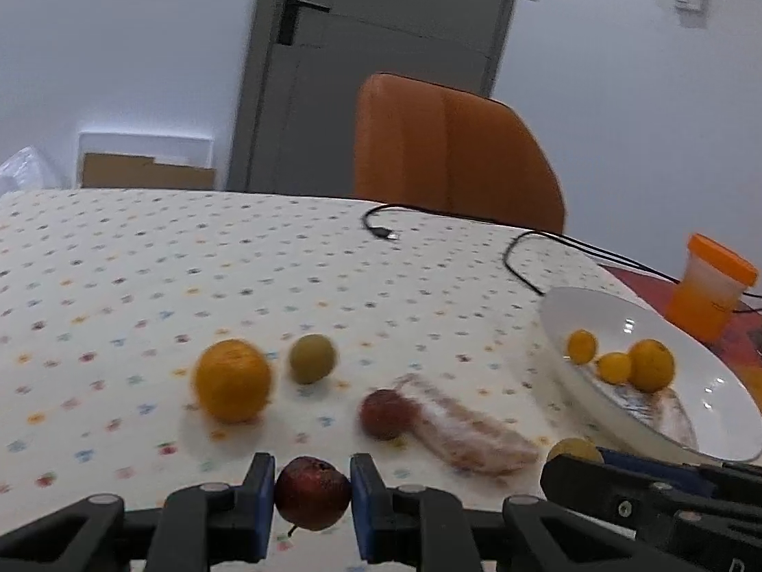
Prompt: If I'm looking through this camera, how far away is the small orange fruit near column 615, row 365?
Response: 321 mm.

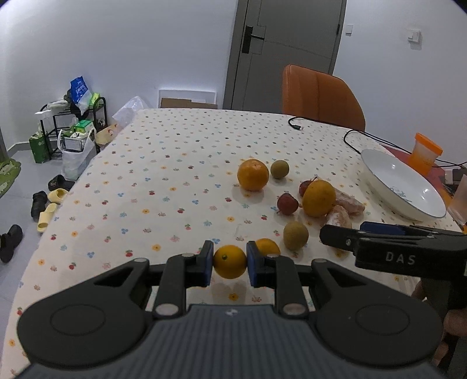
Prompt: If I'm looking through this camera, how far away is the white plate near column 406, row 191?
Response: 332 mm.

